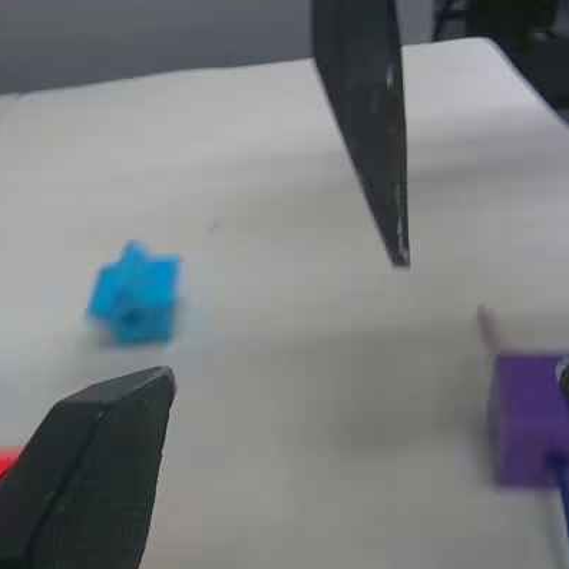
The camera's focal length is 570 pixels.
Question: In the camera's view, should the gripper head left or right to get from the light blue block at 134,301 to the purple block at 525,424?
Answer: right

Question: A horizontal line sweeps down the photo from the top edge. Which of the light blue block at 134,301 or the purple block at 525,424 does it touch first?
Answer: the light blue block

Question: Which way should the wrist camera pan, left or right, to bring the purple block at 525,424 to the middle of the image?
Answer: right

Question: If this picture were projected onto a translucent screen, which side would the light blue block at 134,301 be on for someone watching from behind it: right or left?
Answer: right

